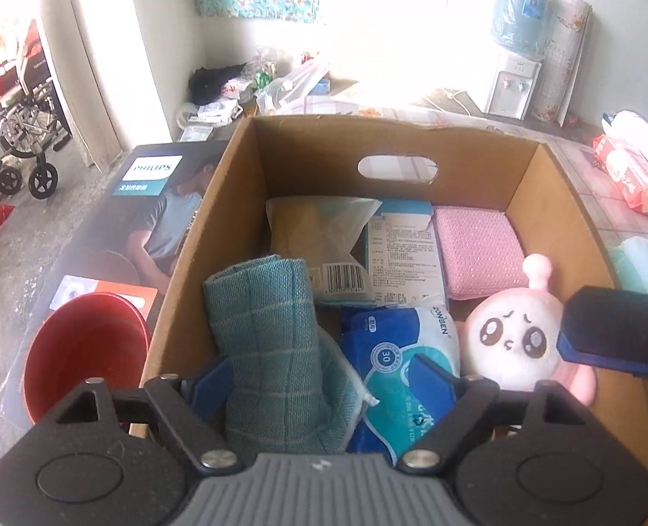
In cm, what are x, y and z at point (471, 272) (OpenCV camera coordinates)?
(13.7, 0.8, 29.6)

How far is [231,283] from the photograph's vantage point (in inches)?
8.03

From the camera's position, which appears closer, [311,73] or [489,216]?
[489,216]

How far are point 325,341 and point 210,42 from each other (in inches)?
71.76

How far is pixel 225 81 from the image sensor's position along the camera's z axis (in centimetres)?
143.3

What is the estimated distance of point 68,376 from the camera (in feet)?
0.88

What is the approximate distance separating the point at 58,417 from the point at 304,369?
6.22 inches

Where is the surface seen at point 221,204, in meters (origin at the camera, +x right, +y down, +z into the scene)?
(-0.074, -0.043, 0.238)

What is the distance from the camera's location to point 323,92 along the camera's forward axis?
152.4cm

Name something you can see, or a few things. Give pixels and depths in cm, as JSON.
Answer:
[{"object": "box", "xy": [244, 168], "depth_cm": 28.1}, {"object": "folded teal cloth", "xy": [267, 328], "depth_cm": 20.9}, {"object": "blue wipes pack", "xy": [390, 357], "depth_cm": 22.1}, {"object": "pink sponge", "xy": [477, 251], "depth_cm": 30.9}, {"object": "flat printed pack", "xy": [402, 255], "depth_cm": 30.9}, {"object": "red bucket", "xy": [84, 347], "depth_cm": 29.3}]

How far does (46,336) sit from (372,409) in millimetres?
322

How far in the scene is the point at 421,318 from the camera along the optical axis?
237 millimetres

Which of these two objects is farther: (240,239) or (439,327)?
(240,239)

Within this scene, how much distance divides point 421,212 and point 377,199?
0.160 feet

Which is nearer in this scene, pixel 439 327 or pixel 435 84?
pixel 439 327

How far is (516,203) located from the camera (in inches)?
12.49

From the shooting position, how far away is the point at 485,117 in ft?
4.84

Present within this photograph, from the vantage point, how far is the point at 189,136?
1305 millimetres
